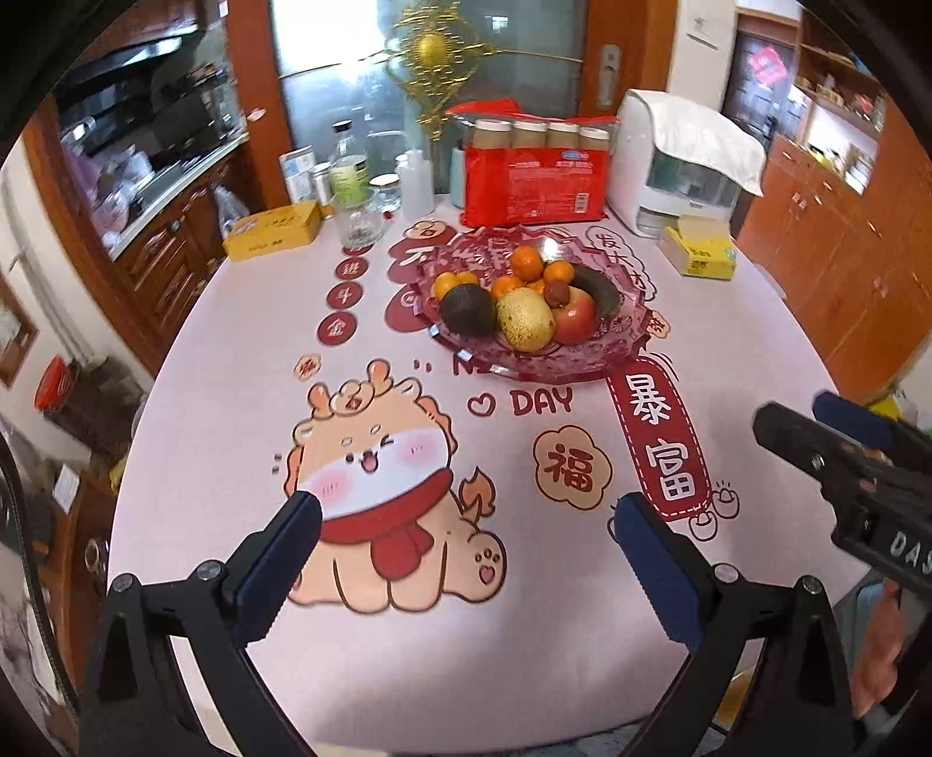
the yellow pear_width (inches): 2.3
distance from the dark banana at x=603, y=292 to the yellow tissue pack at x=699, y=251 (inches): 12.2
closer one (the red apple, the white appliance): red apple
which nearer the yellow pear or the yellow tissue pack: yellow pear
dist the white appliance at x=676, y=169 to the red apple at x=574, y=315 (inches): 16.5
